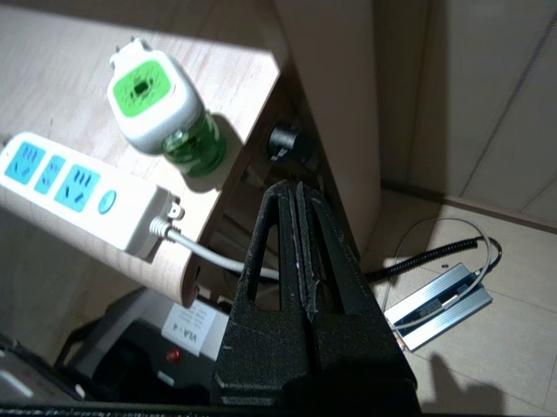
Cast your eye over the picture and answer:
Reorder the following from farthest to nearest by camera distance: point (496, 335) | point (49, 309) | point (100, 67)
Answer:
point (49, 309) → point (496, 335) → point (100, 67)

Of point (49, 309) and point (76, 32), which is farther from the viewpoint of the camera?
point (49, 309)

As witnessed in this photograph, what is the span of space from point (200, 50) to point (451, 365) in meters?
0.858

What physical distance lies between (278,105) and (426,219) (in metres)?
0.776

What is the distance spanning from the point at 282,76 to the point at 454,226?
0.803m

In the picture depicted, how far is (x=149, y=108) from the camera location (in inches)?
8.31

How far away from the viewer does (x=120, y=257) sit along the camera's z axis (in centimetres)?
29.6

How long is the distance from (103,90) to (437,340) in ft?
2.836

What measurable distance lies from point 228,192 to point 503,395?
84.0 cm

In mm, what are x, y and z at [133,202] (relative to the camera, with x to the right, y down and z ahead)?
(-104, -4, 262)

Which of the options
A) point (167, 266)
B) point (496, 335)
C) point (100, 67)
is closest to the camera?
point (167, 266)

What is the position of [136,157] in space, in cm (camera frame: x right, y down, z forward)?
(-12.1, -4.3, 31.0)

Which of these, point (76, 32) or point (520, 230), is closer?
point (76, 32)

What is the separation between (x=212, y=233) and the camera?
0.971 feet

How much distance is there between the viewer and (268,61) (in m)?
0.307

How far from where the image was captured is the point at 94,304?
117.1 cm

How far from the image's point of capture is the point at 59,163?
11.36 inches

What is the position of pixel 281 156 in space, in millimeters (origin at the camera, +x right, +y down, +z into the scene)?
(2, -46, 332)

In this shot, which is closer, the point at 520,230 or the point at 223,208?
the point at 223,208

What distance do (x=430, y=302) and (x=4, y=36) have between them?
0.920m

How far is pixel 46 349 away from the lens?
1.178m

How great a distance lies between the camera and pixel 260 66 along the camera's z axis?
30.7 centimetres

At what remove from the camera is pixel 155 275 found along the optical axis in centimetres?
28.5
